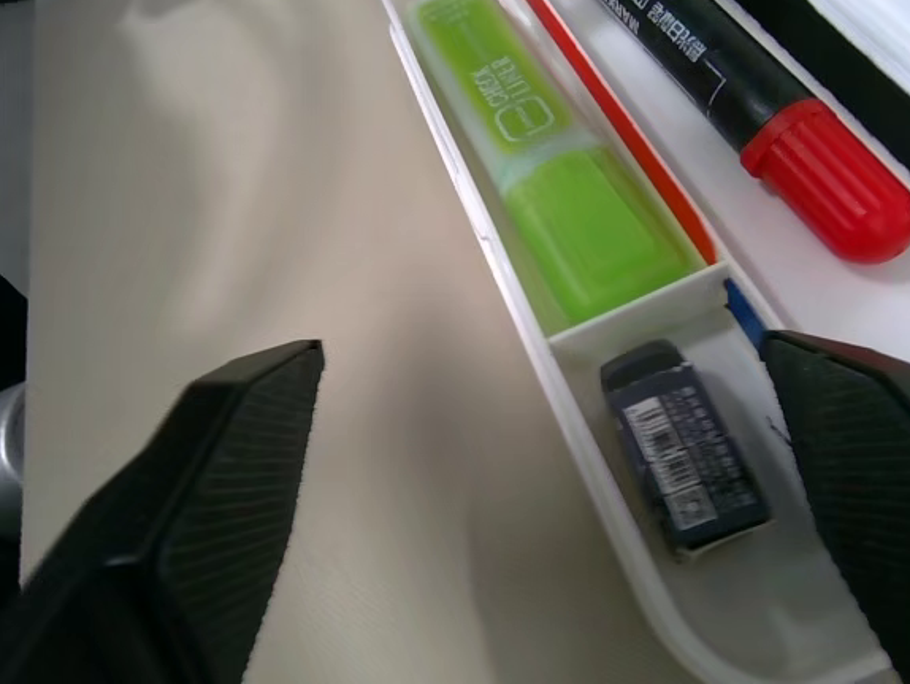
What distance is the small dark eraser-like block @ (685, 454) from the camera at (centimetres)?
About 10.5 cm.
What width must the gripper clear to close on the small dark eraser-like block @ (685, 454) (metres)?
About 0.017 m.
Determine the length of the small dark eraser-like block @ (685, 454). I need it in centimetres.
About 3.7 cm.
